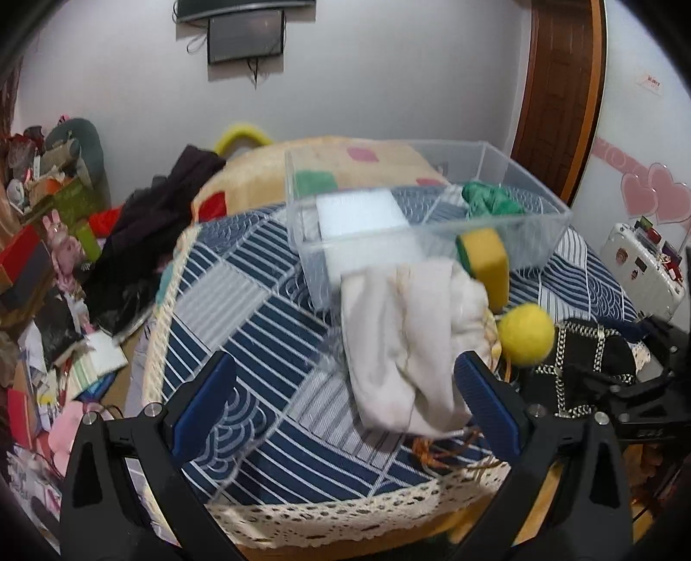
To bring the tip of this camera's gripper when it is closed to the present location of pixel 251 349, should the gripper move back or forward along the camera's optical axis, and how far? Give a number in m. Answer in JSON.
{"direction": "forward", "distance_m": 0.052}

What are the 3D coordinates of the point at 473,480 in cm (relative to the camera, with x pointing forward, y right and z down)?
(10.9, 7.6, 11.9)

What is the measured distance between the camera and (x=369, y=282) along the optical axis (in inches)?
5.72

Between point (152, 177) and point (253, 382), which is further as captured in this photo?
point (152, 177)

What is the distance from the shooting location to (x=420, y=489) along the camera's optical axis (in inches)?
4.36

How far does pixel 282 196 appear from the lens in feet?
1.746

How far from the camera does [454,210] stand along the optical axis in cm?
29.5

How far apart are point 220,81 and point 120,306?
4.142 feet

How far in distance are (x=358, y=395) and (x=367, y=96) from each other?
1.681 meters

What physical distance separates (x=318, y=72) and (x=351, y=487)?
5.406ft

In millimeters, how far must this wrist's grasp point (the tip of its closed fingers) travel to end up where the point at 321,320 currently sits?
74

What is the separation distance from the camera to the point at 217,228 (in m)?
0.282

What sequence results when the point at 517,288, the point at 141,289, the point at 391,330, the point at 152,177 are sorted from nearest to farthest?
the point at 391,330 → the point at 517,288 → the point at 141,289 → the point at 152,177

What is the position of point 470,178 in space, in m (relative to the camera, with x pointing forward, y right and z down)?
(0.319, 0.170, -0.138)

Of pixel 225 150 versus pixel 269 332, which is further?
pixel 225 150

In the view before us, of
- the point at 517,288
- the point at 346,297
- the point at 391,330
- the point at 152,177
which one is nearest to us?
the point at 391,330

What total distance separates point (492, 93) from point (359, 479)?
7.771ft

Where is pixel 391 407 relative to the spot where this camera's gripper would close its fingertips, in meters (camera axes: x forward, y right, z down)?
(-0.013, 0.022, 0.028)

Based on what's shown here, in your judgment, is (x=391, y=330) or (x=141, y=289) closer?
(x=391, y=330)

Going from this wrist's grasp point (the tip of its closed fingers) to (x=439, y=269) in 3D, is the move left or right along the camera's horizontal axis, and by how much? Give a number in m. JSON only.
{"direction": "right", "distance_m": 0.051}

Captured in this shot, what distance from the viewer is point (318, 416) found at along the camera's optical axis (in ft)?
0.492

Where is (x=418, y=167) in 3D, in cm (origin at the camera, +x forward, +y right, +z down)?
(29.7, 8.9, -13.6)

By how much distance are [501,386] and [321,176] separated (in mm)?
270

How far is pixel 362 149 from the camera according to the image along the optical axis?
0.269 metres

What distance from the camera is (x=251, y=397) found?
157 mm

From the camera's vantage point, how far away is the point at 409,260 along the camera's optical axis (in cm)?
17.3

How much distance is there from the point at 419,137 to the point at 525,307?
181.9 cm
